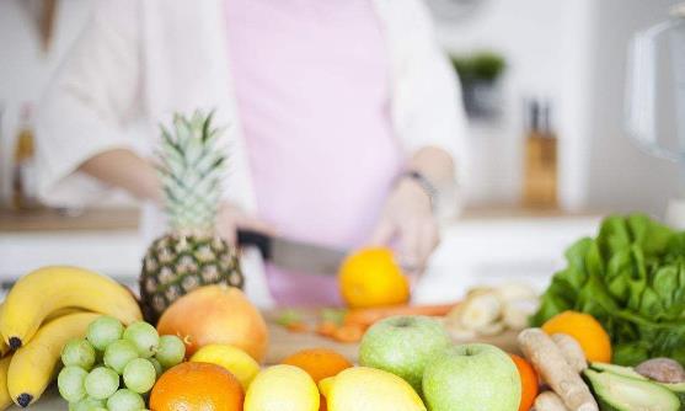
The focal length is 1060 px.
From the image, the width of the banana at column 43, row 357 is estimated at 0.034m.
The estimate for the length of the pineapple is 0.215m.
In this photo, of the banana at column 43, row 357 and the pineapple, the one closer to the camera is the banana.
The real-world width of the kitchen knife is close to 0.038m.
